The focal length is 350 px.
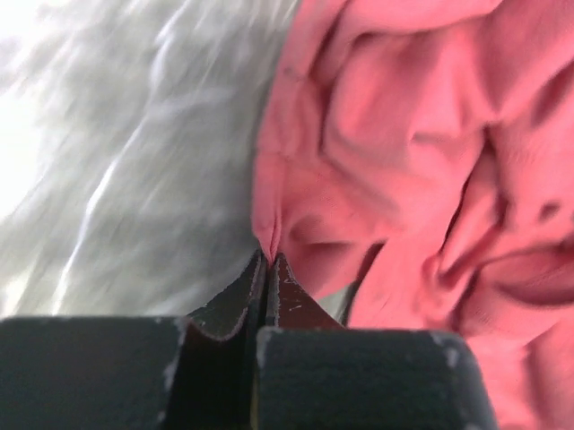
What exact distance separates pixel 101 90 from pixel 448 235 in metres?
0.17

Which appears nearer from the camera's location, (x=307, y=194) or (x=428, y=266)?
(x=307, y=194)

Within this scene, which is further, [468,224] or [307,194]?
[468,224]

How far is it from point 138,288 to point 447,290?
0.506 ft

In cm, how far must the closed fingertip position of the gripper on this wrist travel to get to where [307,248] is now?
1.8

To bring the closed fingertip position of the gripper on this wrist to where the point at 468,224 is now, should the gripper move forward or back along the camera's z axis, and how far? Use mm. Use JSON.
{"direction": "forward", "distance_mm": 27}

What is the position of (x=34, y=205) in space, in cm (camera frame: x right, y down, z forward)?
(-8.0, -0.4, 11.1)

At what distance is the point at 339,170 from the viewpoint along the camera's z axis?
0.466ft

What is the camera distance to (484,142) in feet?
0.53

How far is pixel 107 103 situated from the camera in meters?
0.11

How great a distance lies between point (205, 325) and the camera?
2.87 inches

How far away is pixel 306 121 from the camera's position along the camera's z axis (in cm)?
13.5

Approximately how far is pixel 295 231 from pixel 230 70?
6.8 centimetres

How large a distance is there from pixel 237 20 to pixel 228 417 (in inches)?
4.51

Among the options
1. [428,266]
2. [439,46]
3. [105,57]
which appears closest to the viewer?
[105,57]

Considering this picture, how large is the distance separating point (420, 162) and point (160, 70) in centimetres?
9.7

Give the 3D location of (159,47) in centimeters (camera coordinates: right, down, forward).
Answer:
(-4.0, -5.3, 10.9)

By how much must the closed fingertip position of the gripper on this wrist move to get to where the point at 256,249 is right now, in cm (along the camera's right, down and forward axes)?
(-0.7, -0.3, 0.6)

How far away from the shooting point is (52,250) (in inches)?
4.68

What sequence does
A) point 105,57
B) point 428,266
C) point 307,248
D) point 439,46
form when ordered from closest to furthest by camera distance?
point 105,57 → point 439,46 → point 307,248 → point 428,266

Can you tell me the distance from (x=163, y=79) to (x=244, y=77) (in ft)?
0.09

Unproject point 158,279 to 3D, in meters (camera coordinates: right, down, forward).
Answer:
(-0.051, 0.025, 0.140)

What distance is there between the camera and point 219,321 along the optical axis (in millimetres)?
76

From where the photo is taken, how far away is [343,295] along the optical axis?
184 millimetres

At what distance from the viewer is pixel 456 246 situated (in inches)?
7.14

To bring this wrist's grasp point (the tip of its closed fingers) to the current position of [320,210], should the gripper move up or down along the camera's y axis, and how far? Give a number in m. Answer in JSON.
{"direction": "up", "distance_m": 0.021}
